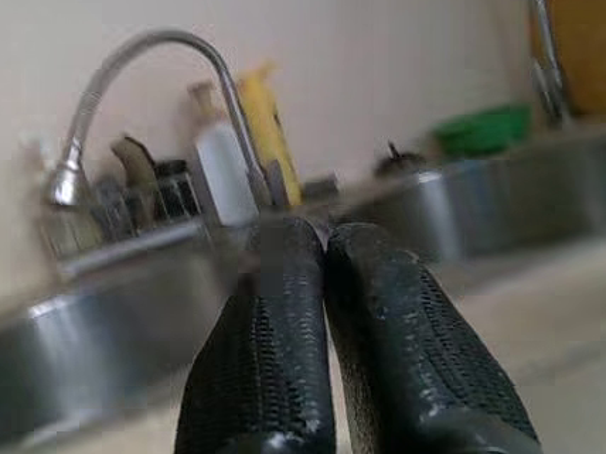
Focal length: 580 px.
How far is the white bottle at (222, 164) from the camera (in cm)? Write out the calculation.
True size ≈ 19.0 cm
Edge pixels: (194, 86), (243, 223)
Size in the image = sqrt((243 - 194)^2 + (223 - 86)^2) = 145 px
Distance from the camera = focal length * true size / size in the image = 580 * 19.0 / 145 = 76.0 cm
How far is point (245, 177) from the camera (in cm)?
73.3
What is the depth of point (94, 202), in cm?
70.5
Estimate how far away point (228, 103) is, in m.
0.682
